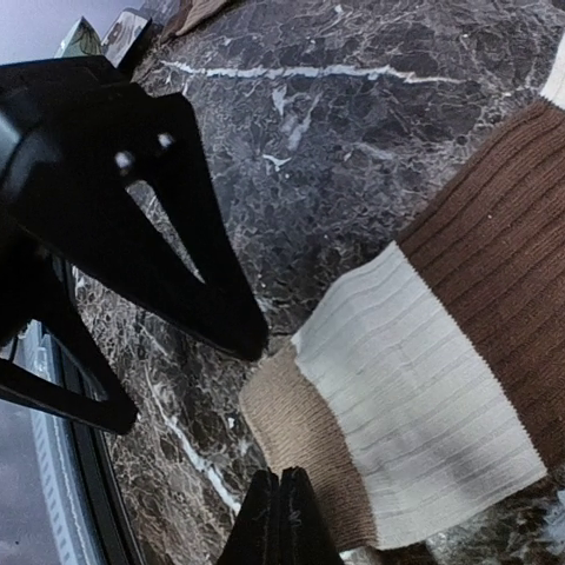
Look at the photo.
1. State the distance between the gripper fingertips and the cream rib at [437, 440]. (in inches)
1.6 in
